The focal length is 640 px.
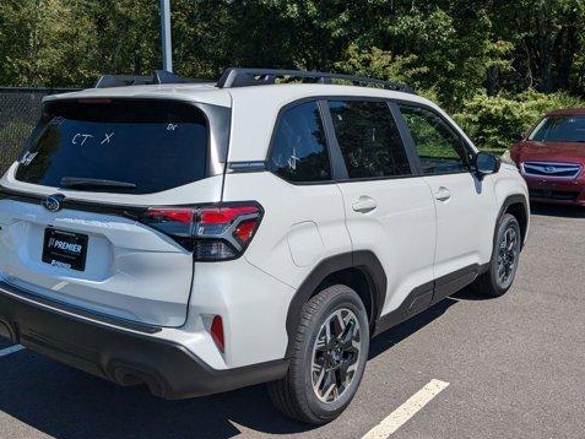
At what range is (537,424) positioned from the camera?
358 cm

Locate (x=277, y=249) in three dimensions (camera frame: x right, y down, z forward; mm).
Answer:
(-70, 141, 3008)

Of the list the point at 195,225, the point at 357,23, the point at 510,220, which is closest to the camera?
the point at 195,225

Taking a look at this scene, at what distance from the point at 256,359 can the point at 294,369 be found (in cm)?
31

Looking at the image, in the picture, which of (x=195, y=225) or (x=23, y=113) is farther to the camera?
(x=23, y=113)

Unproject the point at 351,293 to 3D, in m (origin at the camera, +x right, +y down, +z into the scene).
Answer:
(0.32, 0.41, 3.53)

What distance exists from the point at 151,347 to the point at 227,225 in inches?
25.0

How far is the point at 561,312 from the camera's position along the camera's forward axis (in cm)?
555

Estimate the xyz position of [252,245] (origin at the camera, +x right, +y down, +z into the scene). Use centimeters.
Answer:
(-18, 12, 288)

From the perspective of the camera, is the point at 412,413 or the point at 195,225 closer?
the point at 195,225

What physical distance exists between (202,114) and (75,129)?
84 centimetres

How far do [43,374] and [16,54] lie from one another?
55.7ft

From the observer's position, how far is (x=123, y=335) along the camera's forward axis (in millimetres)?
2849

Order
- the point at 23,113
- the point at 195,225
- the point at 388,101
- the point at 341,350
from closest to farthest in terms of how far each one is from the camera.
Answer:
the point at 195,225 < the point at 341,350 < the point at 388,101 < the point at 23,113

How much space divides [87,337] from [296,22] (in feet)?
61.8

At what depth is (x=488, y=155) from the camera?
5.08m

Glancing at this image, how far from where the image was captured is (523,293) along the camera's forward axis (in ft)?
19.9

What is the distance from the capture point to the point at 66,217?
308 cm

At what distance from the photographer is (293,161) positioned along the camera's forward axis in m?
3.29

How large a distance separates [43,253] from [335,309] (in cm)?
155

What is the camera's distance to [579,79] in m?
26.4

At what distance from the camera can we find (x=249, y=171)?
2980 millimetres

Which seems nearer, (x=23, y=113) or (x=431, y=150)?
(x=431, y=150)
